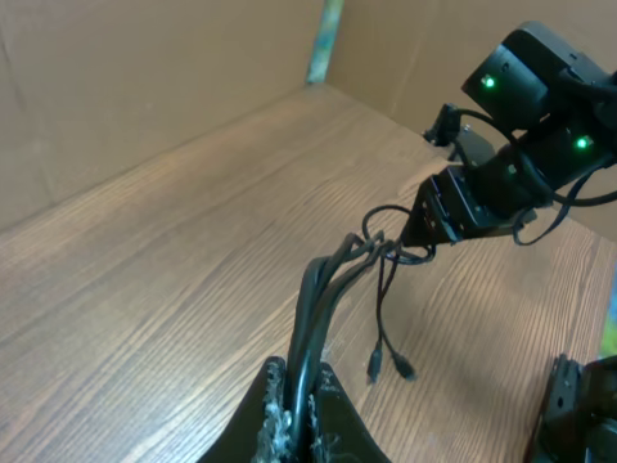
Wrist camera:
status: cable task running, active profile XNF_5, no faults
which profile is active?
XNF_5
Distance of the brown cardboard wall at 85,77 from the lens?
0.582 m.
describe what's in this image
A wrist-camera view of a gripper at the bottom holding black cables over a wood-grain surface, with another black robot arm with green lights also at the cables and tan walls behind.
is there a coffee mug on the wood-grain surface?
No, no mug there.
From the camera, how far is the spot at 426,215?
0.423 m.
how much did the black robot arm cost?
Can't tell from the photo.
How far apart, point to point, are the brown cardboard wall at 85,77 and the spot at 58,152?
0.118 m.
